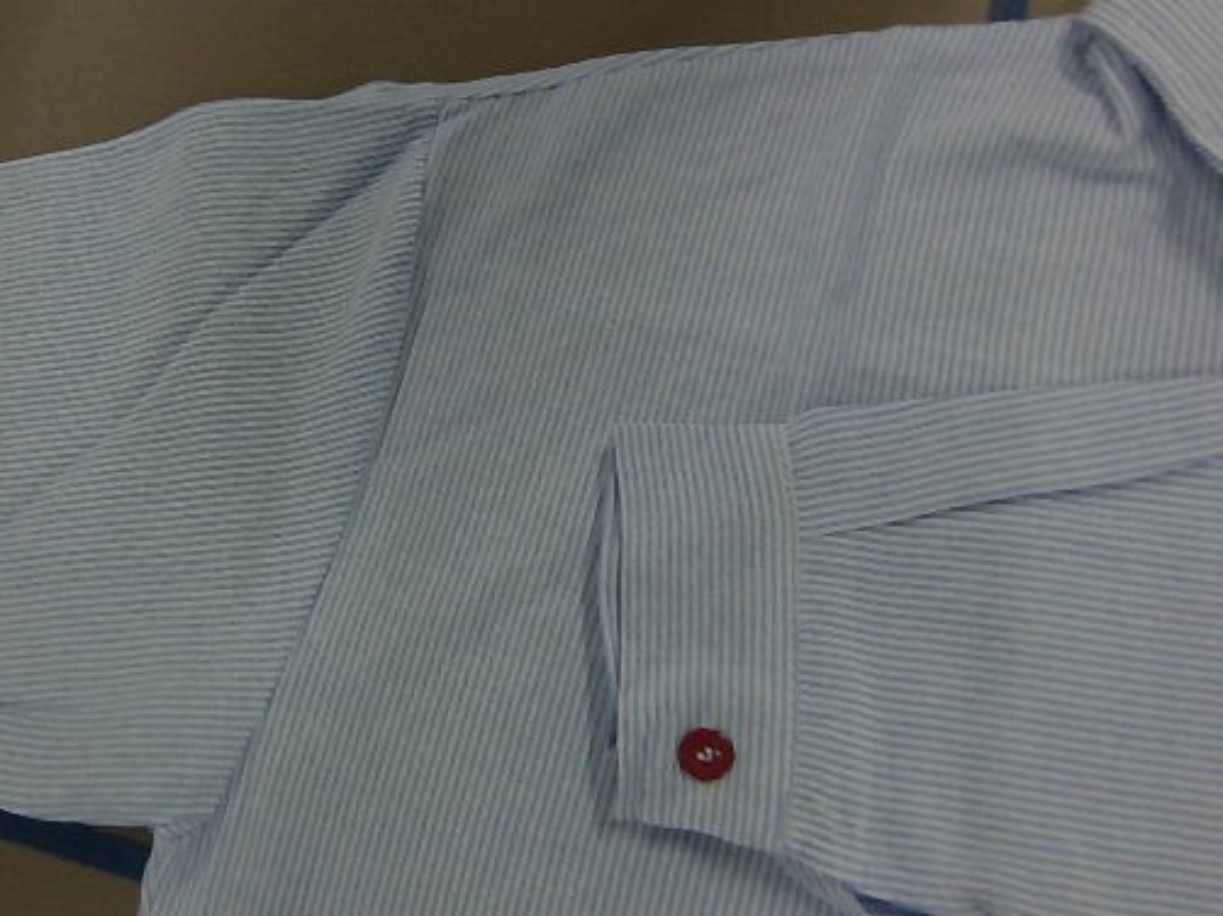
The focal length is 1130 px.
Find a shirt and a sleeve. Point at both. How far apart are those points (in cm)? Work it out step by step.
Shirt: pixel (602, 527), depth ≈ 28.6 cm
Sleeve: pixel (28, 425), depth ≈ 33.9 cm
Difference across the image ≈ 16.8 cm
Depth difference = 33.9 − 28.6 = 5.3 cm
Straight-line distance = √(difference across the image² + depth difference²) = √(16.8² + 5.3²) = 17.6 cm
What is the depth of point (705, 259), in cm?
29.8
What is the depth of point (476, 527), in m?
0.304
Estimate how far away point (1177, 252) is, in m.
0.269
